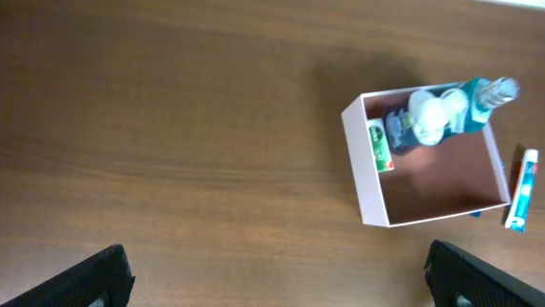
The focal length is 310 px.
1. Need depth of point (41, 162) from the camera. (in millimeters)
487
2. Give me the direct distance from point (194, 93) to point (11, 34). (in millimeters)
311
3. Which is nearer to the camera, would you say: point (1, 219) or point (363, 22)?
point (1, 219)
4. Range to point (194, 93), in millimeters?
524
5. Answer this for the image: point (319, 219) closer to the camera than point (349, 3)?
Yes
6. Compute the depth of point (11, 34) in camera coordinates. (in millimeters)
520
